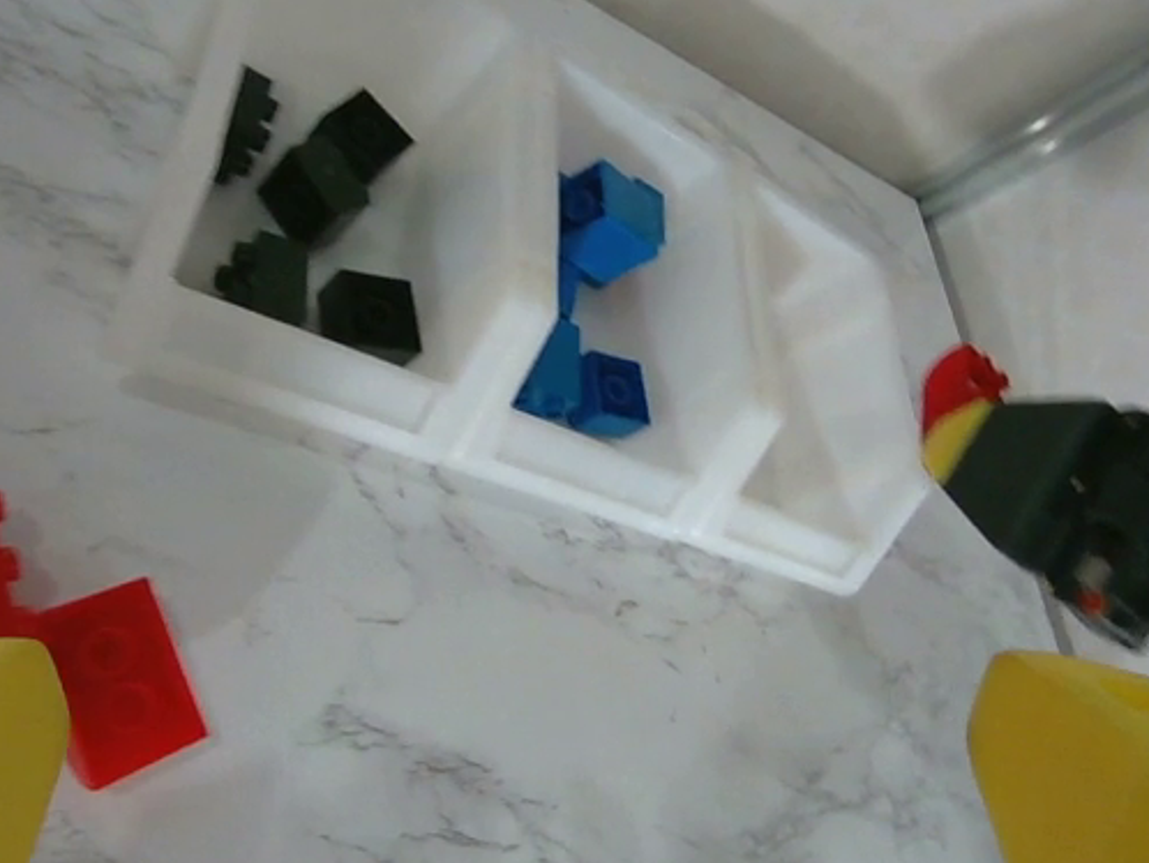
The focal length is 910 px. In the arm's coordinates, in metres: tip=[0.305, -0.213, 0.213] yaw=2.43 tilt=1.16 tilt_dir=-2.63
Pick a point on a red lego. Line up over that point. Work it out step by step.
Red lego: pixel (132, 709)
Spot straight below the gripper: (45, 825)
Gap right in the image ≈ 0.010 m
Gap up in the image ≈ 0.027 m
Image right, in the arm's axes = (cos(yaw), sin(yaw)) = (cos(2.43), sin(2.43)) = (-0.757, 0.653)
Image up, in the arm's axes = (-sin(yaw), cos(yaw)) = (-0.653, -0.757)
Move = gap right × image right + gap up × image up = 0.010 × (-0.757, 0.653) + 0.027 × (-0.653, -0.757) = (-0.025, -0.014) m
Goal = tip + move = (0.305, -0.213) + (-0.025, -0.014) = (0.280, -0.227) m
Distance to move = √((-0.025)² + (-0.014)²) = 0.029 m
Lined up before moving (within 0.02 m)? 0.029 ≥ 0.02, so no
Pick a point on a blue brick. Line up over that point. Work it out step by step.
Blue brick: pixel (614, 402)
Spot straight below the gripper: (45, 825)
Gap right in the image ≈ 0.183 m
Gap up in the image ≈ 0.181 m
Image right, in the arm's axes = (cos(yaw), sin(yaw)) = (cos(2.43), sin(2.43)) = (-0.757, 0.653)
Image up, in the arm's axes = (-sin(yaw), cos(yaw)) = (-0.653, -0.757)
Move = gap right × image right + gap up × image up = 0.183 × (-0.757, 0.653) + 0.181 × (-0.653, -0.757) = (-0.257, -0.018) m
Goal = tip + move = (0.305, -0.213) + (-0.257, -0.018) = (0.048, -0.231) m
Distance to move = √((-0.257)² + (-0.018)²) = 0.258 m
Lined up before moving (within 0.02 m)? 0.258 ≥ 0.02, so no
